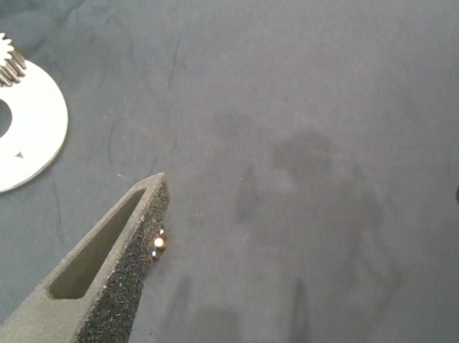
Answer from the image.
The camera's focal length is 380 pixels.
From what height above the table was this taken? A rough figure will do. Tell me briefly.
The camera is 0.35 m above the table.

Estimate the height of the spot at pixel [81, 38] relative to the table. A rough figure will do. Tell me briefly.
Relative to the table, the height of the spot at pixel [81, 38] is 0.00 m.

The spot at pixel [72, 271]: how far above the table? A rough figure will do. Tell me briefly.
Relative to the table, the height of the spot at pixel [72, 271] is 0.26 m.

